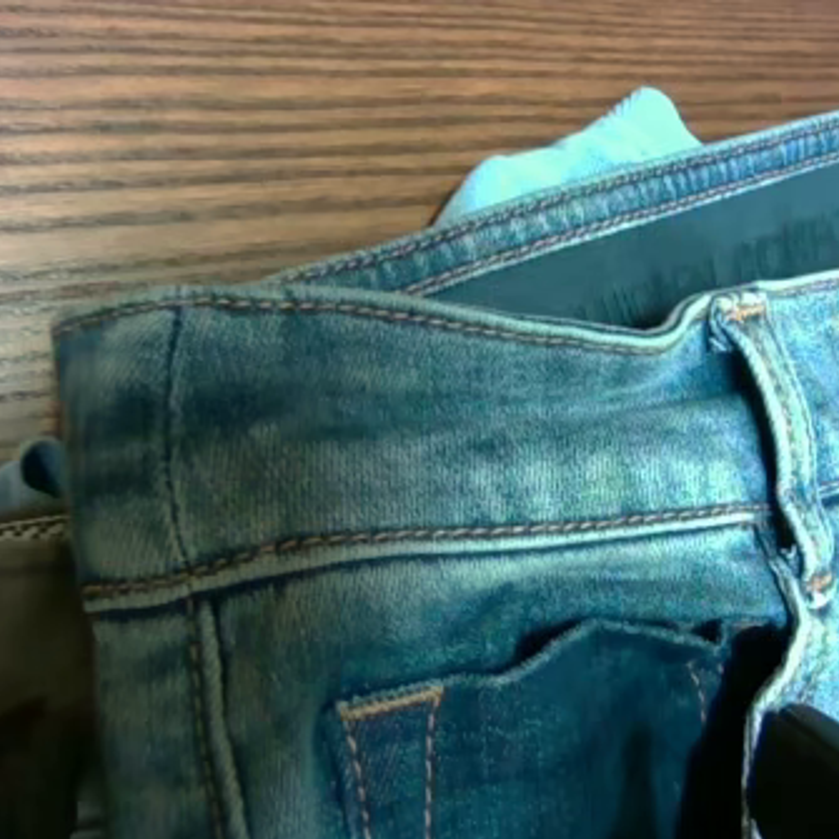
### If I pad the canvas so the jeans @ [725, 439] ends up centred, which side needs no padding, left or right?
Left

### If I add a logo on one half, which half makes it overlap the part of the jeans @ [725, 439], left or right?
Right

